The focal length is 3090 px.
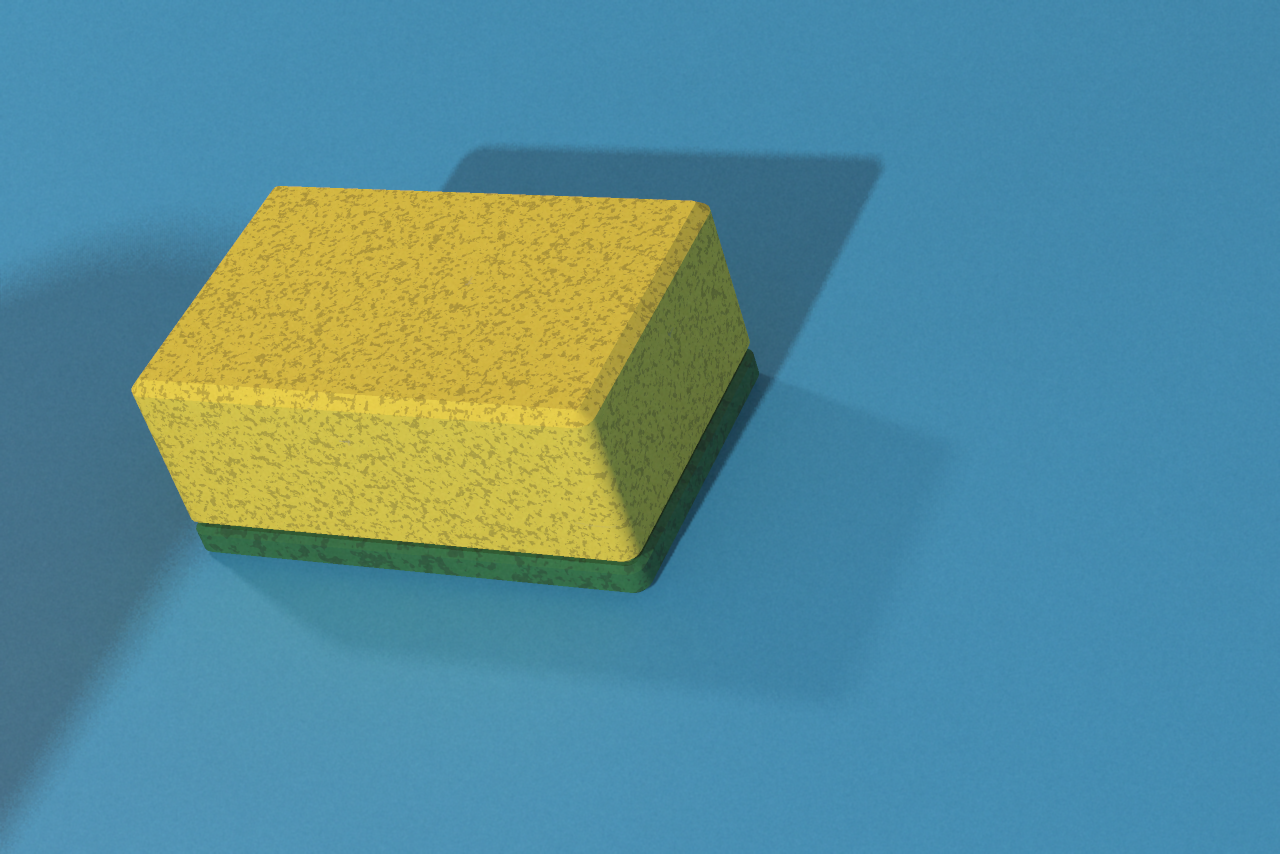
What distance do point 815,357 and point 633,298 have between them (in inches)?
2.00

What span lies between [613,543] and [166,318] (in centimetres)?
13.7

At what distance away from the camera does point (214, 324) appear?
1.679 feet

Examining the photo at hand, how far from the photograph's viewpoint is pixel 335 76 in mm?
636

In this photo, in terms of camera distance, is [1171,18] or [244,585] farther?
[1171,18]

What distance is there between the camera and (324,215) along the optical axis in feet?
1.732

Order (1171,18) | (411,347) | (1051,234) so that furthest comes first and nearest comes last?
(1171,18) > (1051,234) > (411,347)

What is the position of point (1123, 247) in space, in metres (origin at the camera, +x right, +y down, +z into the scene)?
(0.083, -0.031, 0.528)

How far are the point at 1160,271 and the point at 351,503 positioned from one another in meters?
0.141

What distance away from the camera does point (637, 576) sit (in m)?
0.490

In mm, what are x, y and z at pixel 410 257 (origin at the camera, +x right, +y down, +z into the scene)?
(-38, -28, 512)

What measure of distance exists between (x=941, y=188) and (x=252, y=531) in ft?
0.453

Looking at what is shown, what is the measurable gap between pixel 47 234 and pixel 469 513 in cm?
16.3

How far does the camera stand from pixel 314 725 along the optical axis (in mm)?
489

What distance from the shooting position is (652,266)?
493 millimetres

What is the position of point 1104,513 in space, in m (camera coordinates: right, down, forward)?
(0.072, 0.013, 0.480)

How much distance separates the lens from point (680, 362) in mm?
497

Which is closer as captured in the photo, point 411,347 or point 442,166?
point 411,347

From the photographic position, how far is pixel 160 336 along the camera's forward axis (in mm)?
581

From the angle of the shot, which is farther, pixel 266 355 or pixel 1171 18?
pixel 1171 18

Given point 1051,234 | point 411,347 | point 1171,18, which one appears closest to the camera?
point 411,347

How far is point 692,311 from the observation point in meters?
0.500

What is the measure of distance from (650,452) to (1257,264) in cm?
10.9
